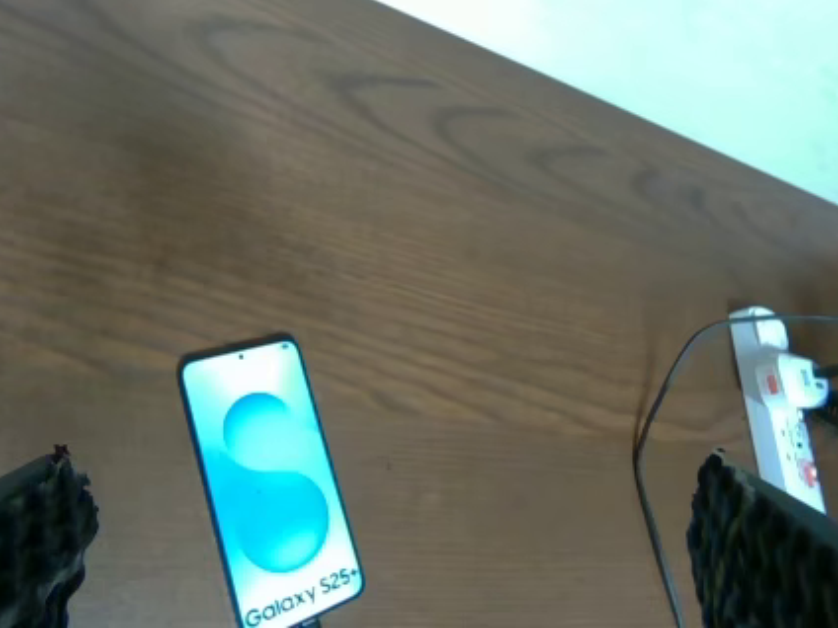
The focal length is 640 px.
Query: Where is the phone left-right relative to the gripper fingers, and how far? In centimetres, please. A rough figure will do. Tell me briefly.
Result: Estimate: 7 cm to the left.
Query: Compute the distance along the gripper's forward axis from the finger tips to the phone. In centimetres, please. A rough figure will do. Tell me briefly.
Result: Close to 20 cm.
